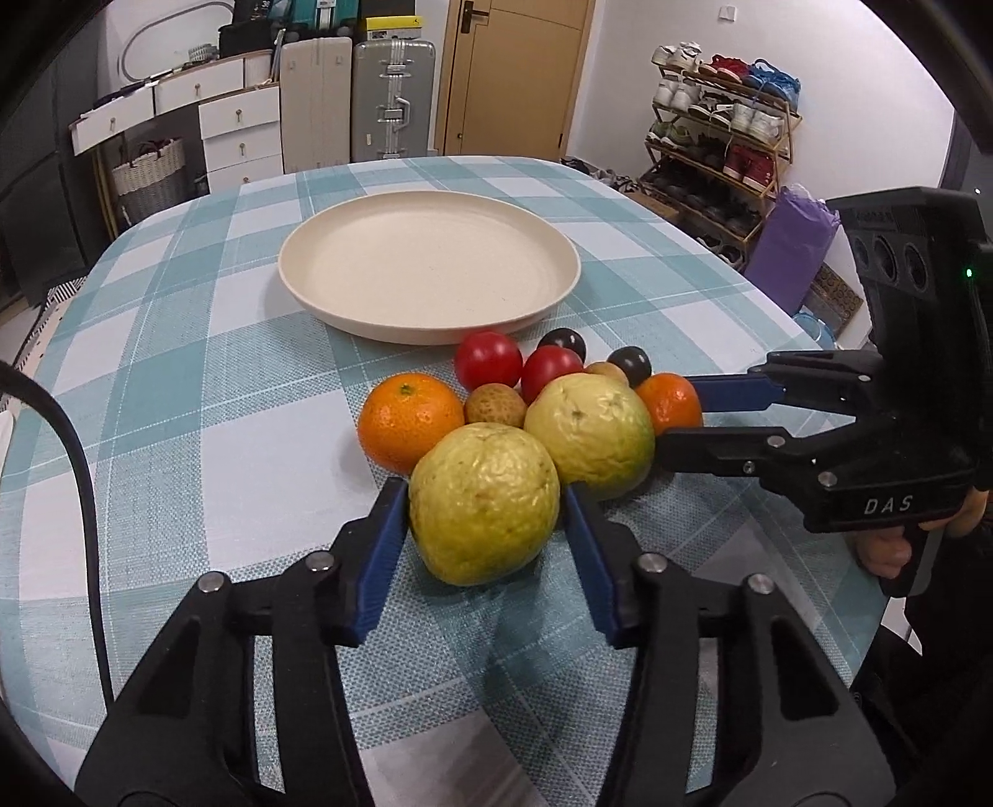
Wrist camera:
Q1. Moving straight at a fixed speed, which of the red tomato near (488, 357) or the big yellow fruit near (484, 491) would take the camera fewer seconds to touch? Return JSON.
A1. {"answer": "the big yellow fruit"}

Q2. Scrolling through this picture from its lower end, which of the red tomato near (488, 357) or the big yellow fruit near (484, 491) do you come across first? Return JSON.
A2. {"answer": "the big yellow fruit"}

Q3. Would the big yellow fruit near (484, 491) take up more of the picture if it were relocated to the red tomato near (488, 357)'s position? Return JSON.
A3. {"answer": "no"}

